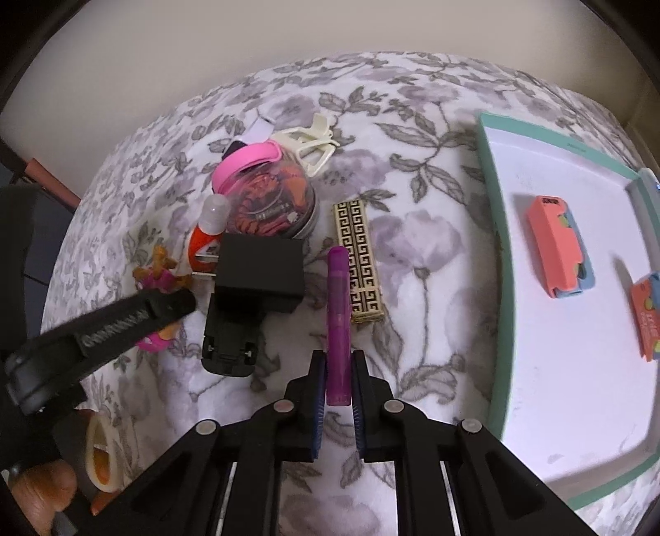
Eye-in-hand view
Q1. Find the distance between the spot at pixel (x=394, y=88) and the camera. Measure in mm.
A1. 212 millimetres.

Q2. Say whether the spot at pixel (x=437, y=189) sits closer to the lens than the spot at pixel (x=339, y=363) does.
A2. No.

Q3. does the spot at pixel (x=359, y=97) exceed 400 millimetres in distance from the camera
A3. No.

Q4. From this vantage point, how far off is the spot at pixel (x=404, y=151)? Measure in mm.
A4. 181 millimetres.

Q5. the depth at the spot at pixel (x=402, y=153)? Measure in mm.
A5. 181 millimetres.

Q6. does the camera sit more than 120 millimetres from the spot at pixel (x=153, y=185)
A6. Yes.

